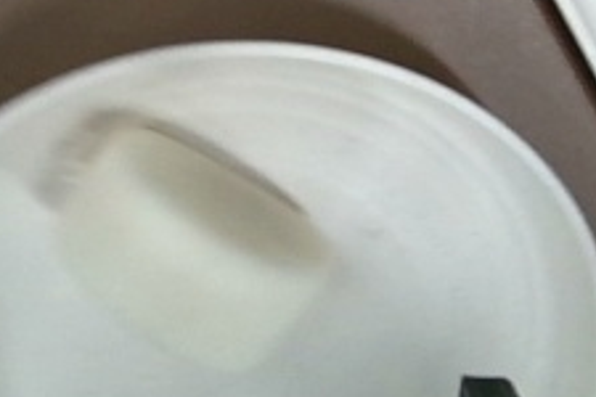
1. If the bun were pushed directly away from the centre of the photo, which way would it move in the image, right or left?
left
2. Would tapping the plate at pixel [448, 313] from the left move it closer to the middle of the image?
no
